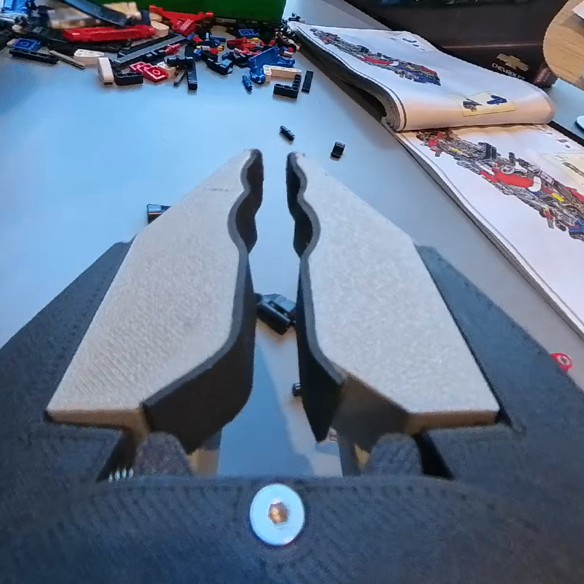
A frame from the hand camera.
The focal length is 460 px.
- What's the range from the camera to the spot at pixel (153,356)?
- 7.5 centimetres
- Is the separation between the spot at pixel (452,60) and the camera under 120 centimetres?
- yes
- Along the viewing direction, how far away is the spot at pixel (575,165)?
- 40.0 centimetres
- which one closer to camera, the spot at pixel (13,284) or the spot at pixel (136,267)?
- the spot at pixel (136,267)
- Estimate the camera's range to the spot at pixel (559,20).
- 41.5 centimetres
